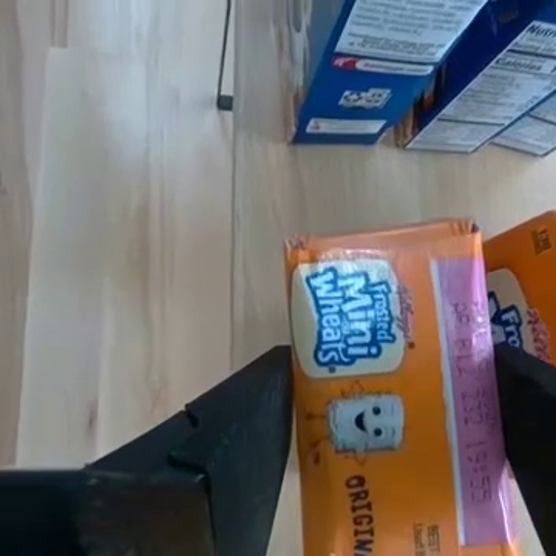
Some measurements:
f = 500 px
> fingers -> the blue box near (535,40): lateral, vertical, depth?
(A) right 4.9 cm, down 7.1 cm, forward 8.1 cm (B) left 4.9 cm, up 7.1 cm, forward 8.1 cm (C) right 4.9 cm, up 7.1 cm, forward 8.1 cm (D) left 4.9 cm, down 7.1 cm, forward 8.1 cm
C
> How far above or below the gripper's pointing line is the orange box near (405,481) in the wrist camera image, in cm?
down 1.2 cm
